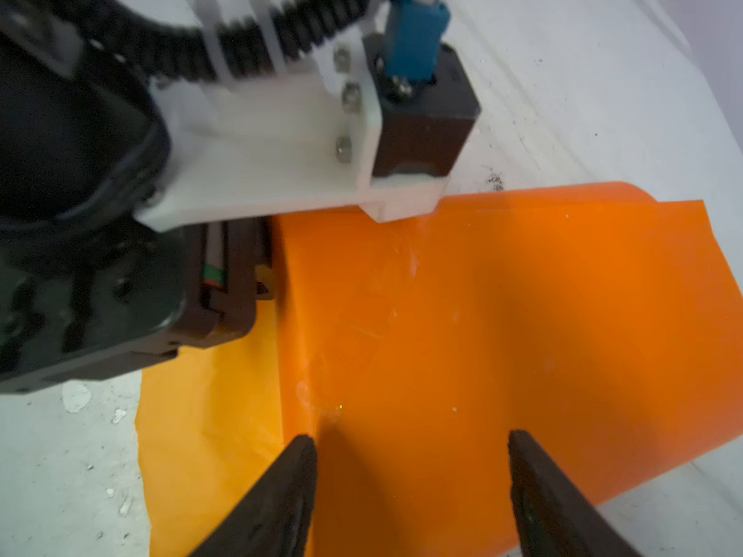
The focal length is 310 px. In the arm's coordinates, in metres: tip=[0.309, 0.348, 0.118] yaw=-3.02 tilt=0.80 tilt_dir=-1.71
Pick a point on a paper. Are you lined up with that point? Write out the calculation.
Paper: pixel (498, 314)
Where the gripper would land if lowered vertically: (393, 439)
Offset right in the picture ≈ 0.044 m
Offset up in the picture ≈ 0.042 m
Picture right, in the arm's axes = (cos(yaw), sin(yaw)) = (cos(-3.02), sin(-3.02)) = (-0.993, -0.121)
Picture up, in the arm's axes = (-sin(yaw), cos(yaw)) = (0.121, -0.993)
Move = offset right × picture right + offset up × picture up = 0.044 × (-0.993, -0.121) + 0.042 × (0.121, -0.993) = (-0.039, -0.047) m
Goal = tip + move = (0.309, 0.348) + (-0.039, -0.047) = (0.270, 0.301) m
Length of the move = √((-0.039)² + (-0.047)²) = 0.061 m
Lined up (within 0.02 m)? 0.061 ≥ 0.02, so no
